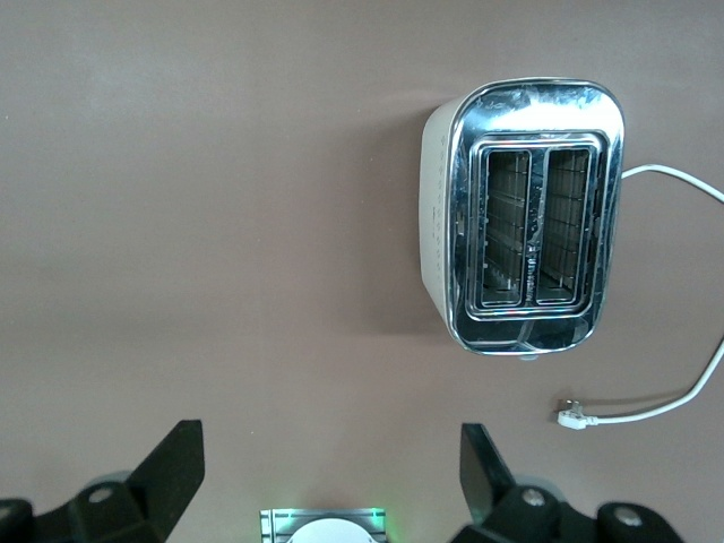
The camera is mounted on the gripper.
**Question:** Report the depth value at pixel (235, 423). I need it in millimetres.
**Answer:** ~636 mm

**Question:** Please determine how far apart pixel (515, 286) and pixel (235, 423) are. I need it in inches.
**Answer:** ~17.6 in

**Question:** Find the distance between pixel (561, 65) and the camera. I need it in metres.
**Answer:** ~0.518 m

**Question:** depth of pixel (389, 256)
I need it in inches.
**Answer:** ~22.6 in

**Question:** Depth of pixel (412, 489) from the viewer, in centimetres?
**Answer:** ~68.1 cm

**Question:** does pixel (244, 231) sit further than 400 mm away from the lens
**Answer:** Yes

